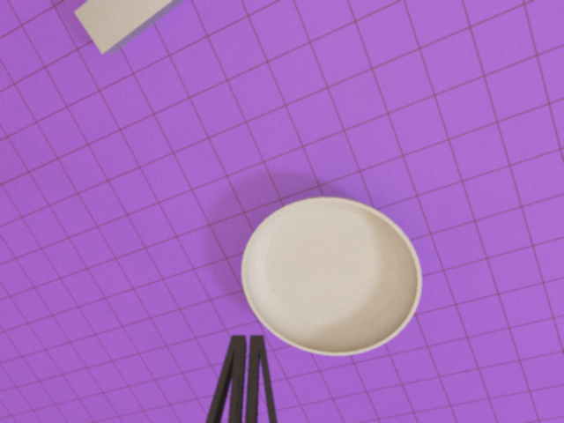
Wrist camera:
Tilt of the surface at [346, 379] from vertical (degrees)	90
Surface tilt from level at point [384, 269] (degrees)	0
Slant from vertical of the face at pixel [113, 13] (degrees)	90
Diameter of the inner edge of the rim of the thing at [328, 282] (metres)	0.06
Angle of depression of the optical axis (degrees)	66
